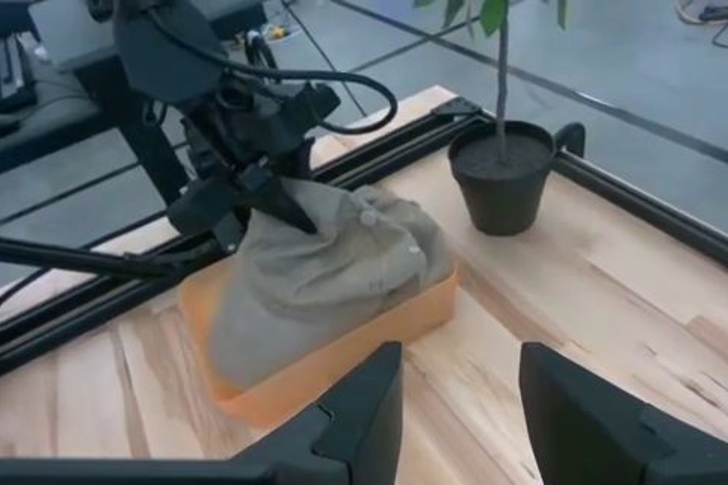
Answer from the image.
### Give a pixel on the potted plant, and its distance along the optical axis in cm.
[505, 179], 51.7 cm

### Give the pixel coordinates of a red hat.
I can't find the red hat in this picture.

